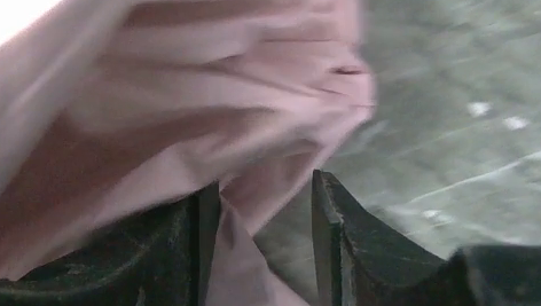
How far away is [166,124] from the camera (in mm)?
124

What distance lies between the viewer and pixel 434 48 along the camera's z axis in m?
0.142

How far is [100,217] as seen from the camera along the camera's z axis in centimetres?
10.8

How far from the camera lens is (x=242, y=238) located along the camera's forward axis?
16.7 centimetres

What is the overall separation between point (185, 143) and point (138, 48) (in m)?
0.026

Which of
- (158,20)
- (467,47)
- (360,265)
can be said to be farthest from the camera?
(467,47)

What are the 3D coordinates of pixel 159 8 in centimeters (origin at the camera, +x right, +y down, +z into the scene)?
(-2.7, -3.5, 11.8)

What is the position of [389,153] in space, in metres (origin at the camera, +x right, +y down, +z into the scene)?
(0.037, 0.000, 0.155)

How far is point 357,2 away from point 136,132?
0.246 feet

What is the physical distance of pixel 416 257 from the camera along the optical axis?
3.17 inches

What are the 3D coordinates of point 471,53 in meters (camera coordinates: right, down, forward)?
(0.058, -0.029, 0.139)

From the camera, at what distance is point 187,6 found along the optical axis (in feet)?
0.397

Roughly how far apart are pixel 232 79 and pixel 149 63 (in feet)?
0.072

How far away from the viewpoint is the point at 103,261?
81 mm

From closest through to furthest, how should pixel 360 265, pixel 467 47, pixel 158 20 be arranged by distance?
pixel 360 265 < pixel 158 20 < pixel 467 47

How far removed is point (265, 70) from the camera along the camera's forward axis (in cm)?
13.7

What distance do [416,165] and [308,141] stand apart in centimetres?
3.5

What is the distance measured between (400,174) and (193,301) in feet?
0.252

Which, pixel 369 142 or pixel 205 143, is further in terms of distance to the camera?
pixel 369 142

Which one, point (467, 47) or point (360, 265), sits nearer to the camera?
point (360, 265)

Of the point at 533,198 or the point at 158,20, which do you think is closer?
the point at 158,20

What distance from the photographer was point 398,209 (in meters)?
0.158

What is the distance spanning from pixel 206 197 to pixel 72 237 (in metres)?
0.035
